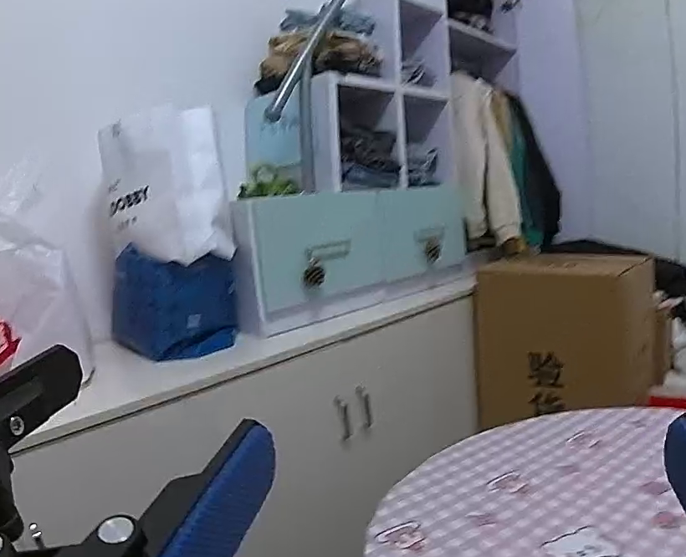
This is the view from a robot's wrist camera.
Which of the pink checked cloth at (551,516) and pixel (226,101) is at the greater distance from the camera?
Pixel (226,101)
Let me know the depth of pixel (534,532). Roughly is fine.
About 0.5 meters
delta depth pixel (506,324) vs pixel (51,426)? Roughly is fine.
About 0.7 meters
How far is pixel (263,26) from me, looking through this camera? Roughly is fine.
About 1.4 meters
What's the range from the camera to pixel (188,29)? Roughly is fine.
About 1.3 meters
What depth would a depth sensor at the camera report for pixel (380,298)? Roughly is fine.
About 1.3 meters
